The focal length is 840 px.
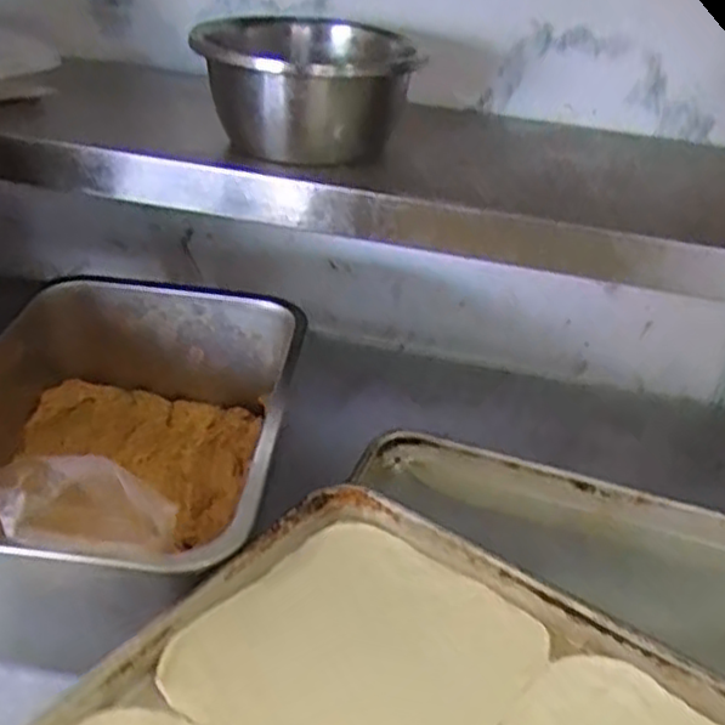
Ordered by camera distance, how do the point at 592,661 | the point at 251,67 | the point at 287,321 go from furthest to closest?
the point at 287,321, the point at 251,67, the point at 592,661

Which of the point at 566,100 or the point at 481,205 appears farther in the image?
the point at 566,100

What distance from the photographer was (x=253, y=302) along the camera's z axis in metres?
0.80

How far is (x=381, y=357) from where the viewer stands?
90.7cm

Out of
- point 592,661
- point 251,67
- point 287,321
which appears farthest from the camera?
point 287,321

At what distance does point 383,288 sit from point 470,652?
56.9 cm

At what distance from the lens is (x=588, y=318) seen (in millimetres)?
988

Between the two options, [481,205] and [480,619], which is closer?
[480,619]

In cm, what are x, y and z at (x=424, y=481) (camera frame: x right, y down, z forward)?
(5.5, 10.6, 74.8)

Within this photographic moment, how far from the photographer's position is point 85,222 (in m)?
1.05

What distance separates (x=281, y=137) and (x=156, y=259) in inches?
18.78

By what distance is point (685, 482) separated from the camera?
92.7 cm

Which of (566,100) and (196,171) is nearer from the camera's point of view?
(196,171)

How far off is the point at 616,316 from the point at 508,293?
0.420ft

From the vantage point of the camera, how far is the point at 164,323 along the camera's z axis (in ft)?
2.70

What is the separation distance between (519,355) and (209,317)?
0.41m

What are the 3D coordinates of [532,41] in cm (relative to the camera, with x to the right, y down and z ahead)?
(17.5, -33.0, 86.1)

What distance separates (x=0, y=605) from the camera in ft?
1.88

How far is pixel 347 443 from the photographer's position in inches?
36.31

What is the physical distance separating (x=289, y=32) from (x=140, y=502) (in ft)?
1.53

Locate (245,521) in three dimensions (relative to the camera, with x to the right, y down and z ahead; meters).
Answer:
(-0.075, 0.102, 0.541)

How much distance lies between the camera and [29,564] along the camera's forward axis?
528mm

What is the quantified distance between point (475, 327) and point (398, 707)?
0.61 m
